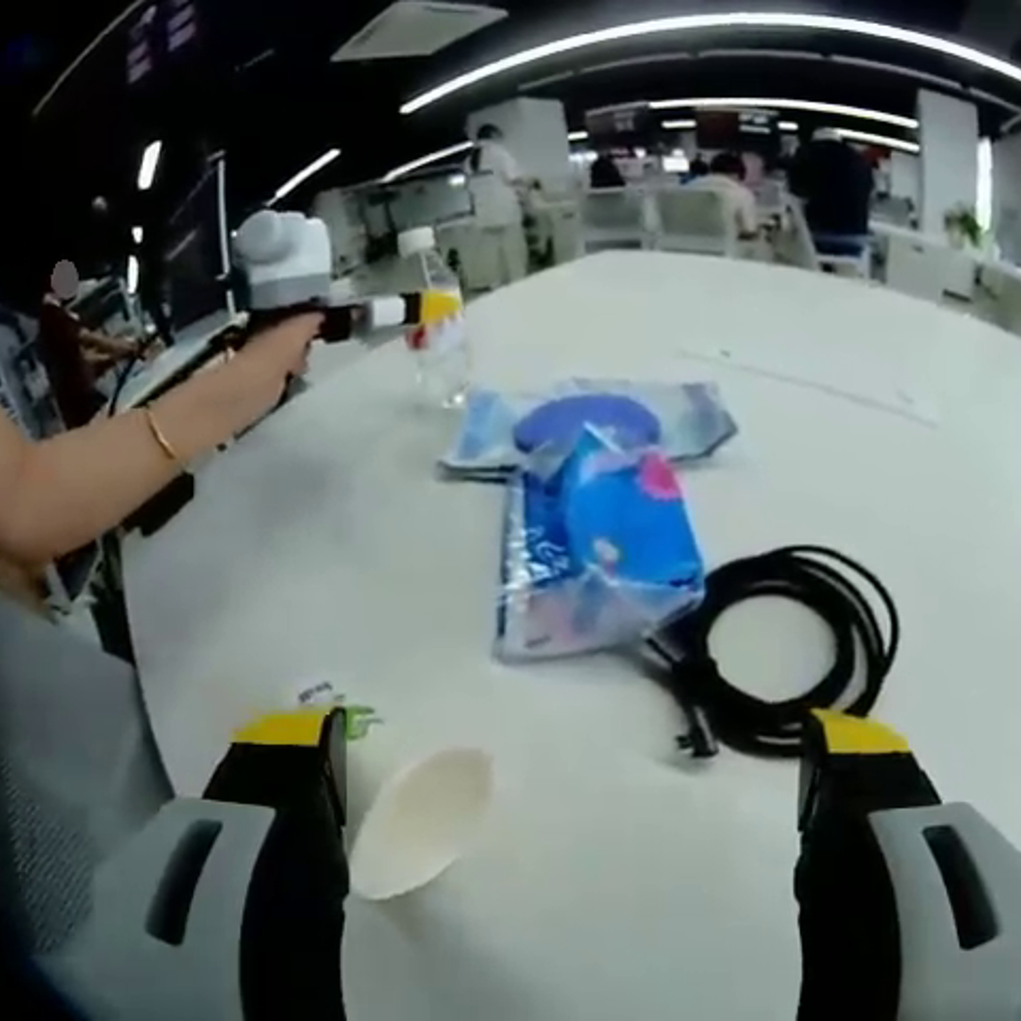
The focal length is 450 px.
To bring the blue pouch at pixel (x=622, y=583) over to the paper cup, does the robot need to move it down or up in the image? down
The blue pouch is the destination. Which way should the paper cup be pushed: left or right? right
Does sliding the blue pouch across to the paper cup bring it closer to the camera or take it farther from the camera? closer
